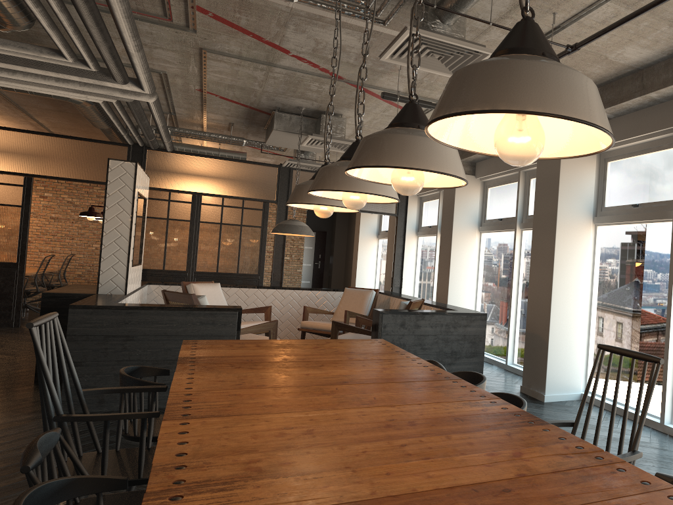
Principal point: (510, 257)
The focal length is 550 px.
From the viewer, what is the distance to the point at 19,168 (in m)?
7.18

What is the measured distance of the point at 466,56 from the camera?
3.68 m

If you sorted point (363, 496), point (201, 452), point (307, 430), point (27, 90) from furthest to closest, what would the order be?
point (27, 90), point (307, 430), point (201, 452), point (363, 496)

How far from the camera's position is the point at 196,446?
1.44 metres

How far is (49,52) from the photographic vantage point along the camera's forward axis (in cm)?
423

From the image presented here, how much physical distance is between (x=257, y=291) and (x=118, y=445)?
6.04 metres

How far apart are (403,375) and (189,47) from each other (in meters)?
4.15

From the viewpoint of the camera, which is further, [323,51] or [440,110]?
[323,51]

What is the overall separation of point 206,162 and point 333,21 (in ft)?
17.1

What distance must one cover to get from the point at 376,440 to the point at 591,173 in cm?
458

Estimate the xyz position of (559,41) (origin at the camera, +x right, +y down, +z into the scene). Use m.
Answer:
(0.38, -1.68, 4.24)

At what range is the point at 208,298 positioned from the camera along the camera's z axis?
6.79 meters

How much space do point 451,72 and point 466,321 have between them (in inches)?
105

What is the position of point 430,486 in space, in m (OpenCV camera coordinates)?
(-0.18, 0.53, 1.28)

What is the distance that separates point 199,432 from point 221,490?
17.6 inches

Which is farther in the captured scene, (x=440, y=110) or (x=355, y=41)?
(x=355, y=41)

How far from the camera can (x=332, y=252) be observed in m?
15.5

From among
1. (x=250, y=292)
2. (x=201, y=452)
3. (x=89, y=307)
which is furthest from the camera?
(x=250, y=292)

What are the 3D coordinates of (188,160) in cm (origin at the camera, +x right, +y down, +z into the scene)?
(-477, -144, 811)

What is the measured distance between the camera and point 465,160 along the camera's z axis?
26.6 feet

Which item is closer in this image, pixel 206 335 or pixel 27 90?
pixel 206 335

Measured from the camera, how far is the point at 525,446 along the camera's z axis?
1609 mm

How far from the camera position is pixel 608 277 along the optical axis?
561 cm
